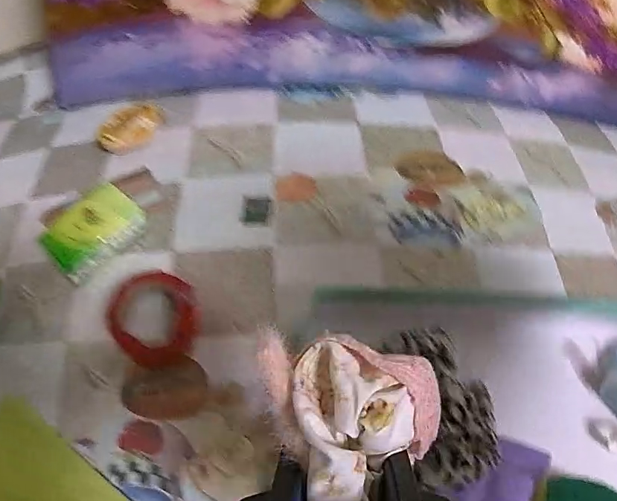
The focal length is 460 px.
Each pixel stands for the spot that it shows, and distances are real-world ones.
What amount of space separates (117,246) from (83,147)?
0.417 ft

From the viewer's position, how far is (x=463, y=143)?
1.178 feet

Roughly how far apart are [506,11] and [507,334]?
289 mm

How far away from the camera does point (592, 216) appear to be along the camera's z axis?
1.065ft

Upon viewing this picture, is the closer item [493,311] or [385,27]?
[493,311]

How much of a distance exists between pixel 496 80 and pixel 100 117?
1.178 feet

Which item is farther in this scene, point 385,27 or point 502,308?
point 385,27

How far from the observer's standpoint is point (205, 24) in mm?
349

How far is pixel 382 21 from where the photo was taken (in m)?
0.355

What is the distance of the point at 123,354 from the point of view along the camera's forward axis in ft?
0.808

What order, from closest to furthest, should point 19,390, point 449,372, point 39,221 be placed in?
point 449,372 → point 19,390 → point 39,221

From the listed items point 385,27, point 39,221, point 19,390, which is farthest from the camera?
point 385,27

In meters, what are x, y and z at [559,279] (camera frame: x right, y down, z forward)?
(0.176, 0.014, 0.287)

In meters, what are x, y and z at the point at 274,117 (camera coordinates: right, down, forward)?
(-0.029, -0.110, 0.365)

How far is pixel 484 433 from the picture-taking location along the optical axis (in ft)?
0.606

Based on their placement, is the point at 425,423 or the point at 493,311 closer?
the point at 425,423

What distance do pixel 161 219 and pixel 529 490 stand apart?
0.915 feet

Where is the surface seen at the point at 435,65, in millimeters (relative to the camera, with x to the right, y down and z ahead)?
(109, -171, 379)

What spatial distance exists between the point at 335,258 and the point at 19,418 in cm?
21.9

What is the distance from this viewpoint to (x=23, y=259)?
28.4cm

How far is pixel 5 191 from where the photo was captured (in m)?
0.324

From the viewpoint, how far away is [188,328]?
0.243 m

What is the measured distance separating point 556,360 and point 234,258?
212mm
